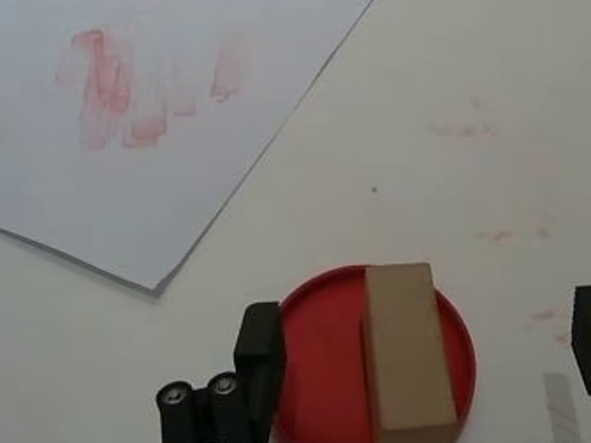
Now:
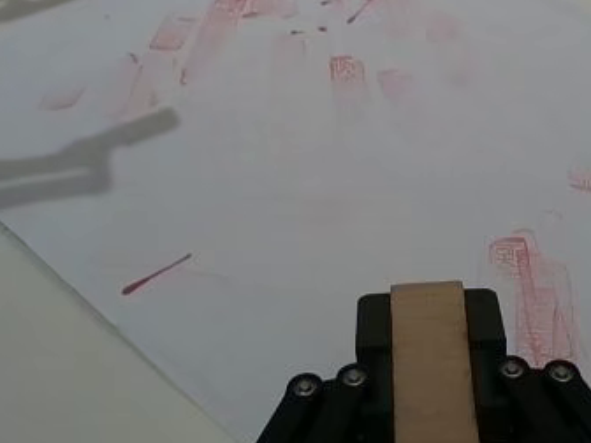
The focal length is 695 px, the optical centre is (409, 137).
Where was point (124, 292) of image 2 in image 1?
out of view
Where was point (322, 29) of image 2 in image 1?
out of view
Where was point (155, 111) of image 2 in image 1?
out of view
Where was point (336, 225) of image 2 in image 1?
out of view
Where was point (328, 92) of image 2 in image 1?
out of view
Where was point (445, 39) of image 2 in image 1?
out of view
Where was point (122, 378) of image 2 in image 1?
out of view
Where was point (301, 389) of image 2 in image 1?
on the gripper
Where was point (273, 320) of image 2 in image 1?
out of view
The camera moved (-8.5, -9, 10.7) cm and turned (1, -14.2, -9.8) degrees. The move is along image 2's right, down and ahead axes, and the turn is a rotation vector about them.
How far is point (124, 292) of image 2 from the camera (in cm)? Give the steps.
Match in image 1: out of view, so can't triangulate
Depth by eye ≈ 20.4 cm
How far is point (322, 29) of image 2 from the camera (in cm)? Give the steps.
Match in image 1: out of view, so can't triangulate
Depth by eye ≈ 28.0 cm
